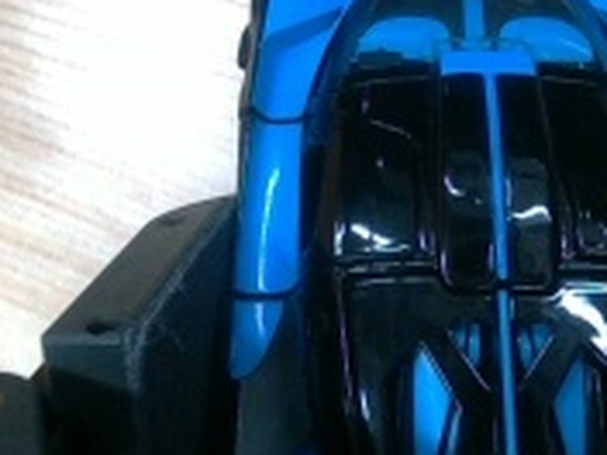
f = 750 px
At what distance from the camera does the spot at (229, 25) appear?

Close to 15.1 centimeters.

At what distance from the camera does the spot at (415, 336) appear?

Close to 7.1 centimeters.

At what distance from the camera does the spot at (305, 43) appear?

Close to 9.0 centimeters.

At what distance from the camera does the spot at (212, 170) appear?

Close to 14.1 centimeters.

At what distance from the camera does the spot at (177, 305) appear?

Close to 7.2 centimeters.

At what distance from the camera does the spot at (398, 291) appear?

Close to 7.3 centimeters.

